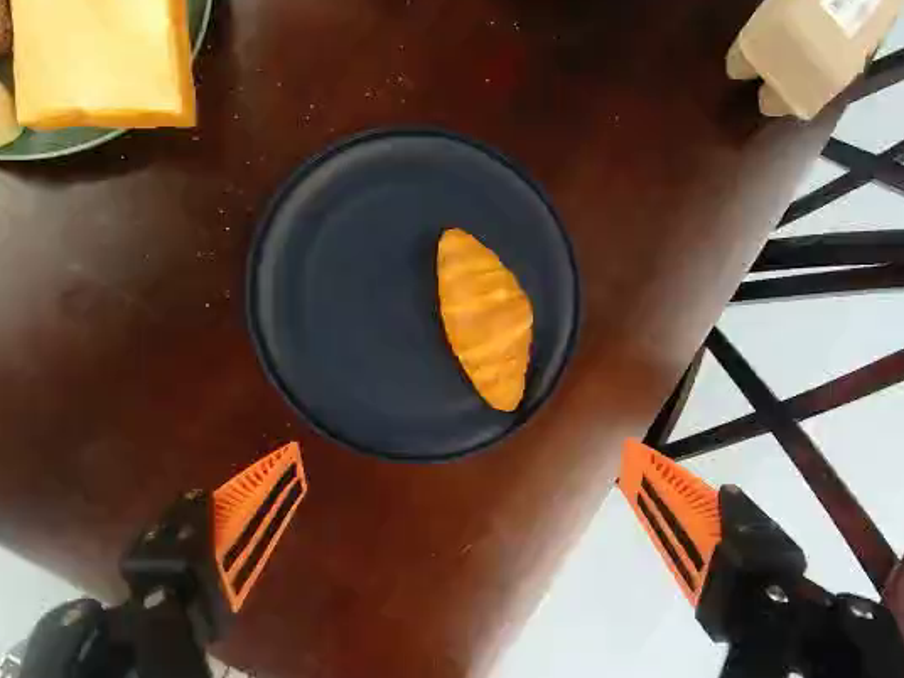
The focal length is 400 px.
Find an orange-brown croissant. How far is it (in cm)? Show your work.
Position in the image: (486, 317)
Opposite edges: (485, 248), (485, 402)
Span in the image = 402 - 248 = 154 px
Physical span ≈ 11.7 cm
Distance = focal length * physical span / span in the image = 400 * 11.7 / 154 = 30.4 cm
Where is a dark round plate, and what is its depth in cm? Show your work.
Position in the image: (339, 410)
Opposite edges: (247, 296), (579, 296)
Span in the image = 579 - 247 = 332 px
Physical span ≈ 25.7 cm
Distance = focal length * physical span / span in the image = 400 * 25.7 / 332 = 31.0 cm
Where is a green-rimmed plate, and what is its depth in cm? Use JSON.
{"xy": [93, 142], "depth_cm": 27.1}
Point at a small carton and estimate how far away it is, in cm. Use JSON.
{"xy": [817, 27], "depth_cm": 29.6}
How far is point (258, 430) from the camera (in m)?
0.315
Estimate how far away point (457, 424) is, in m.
0.330
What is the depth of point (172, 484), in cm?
30.6
